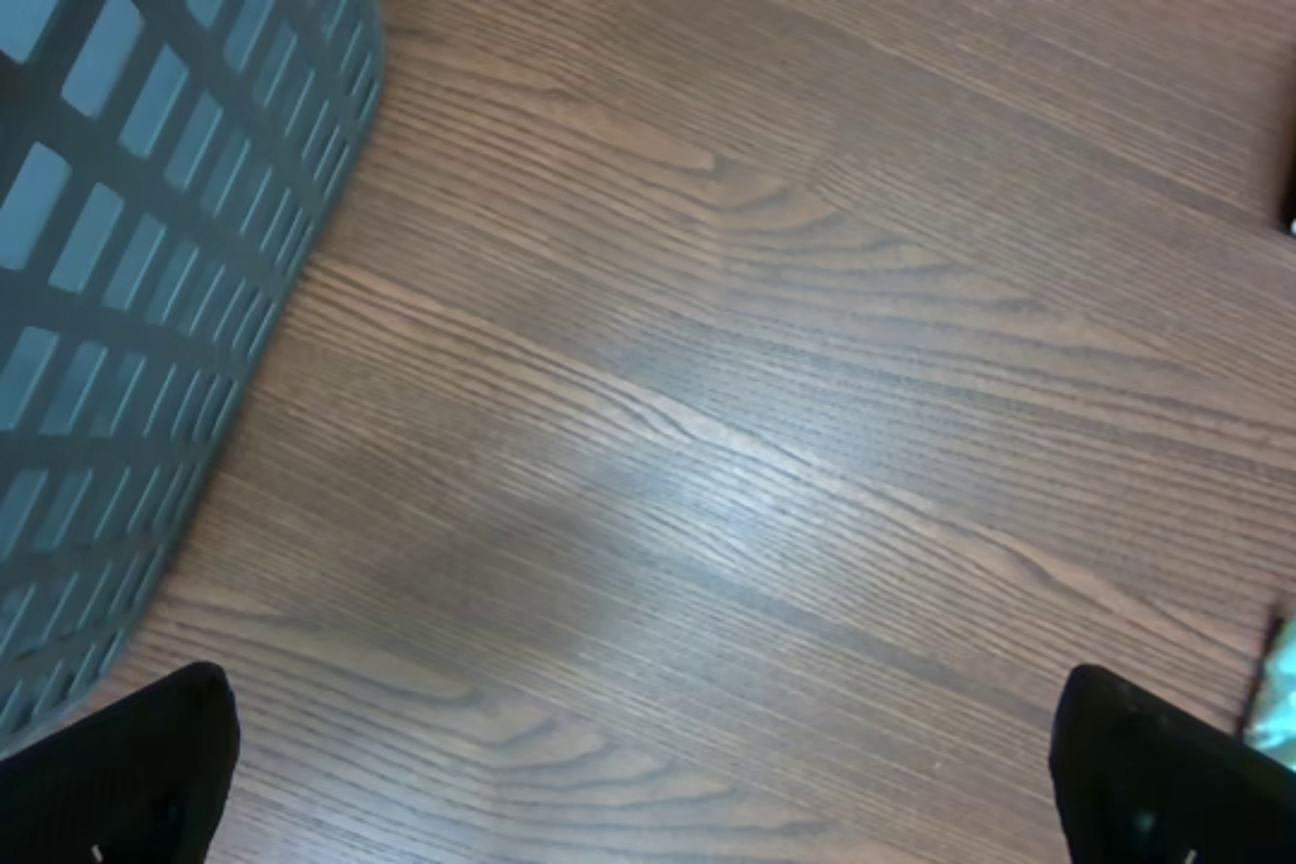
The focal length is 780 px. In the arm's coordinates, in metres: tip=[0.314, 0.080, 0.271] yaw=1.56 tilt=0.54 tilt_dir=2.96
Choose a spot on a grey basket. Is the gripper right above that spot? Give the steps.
Grey basket: pixel (114, 140)
Going straight down, the gripper lands at: (570, 550)
Error right in the image ~ -0.112 m
Error up in the image ~ 0.106 m
Image right, in the arm's axes = (cos(yaw), sin(yaw)) = (cos(1.56), sin(1.56)) = (0.011, 1.000)
Image up, in the arm's axes = (-sin(yaw), cos(yaw)) = (-1.000, 0.011)
Move = error right * image right + error up * image up = -0.112 * (0.011, 1.000) + 0.106 * (-1.000, 0.011) = (-0.107, -0.111) m
Goal = tip + move = (0.314, 0.080) + (-0.107, -0.111) = (0.207, -0.031) m
Length of the move = sqrt((-0.107)**2 + (-0.111)**2) = 0.154 m
Lined up (within 0.02 m)? 0.154 >= 0.02, so no
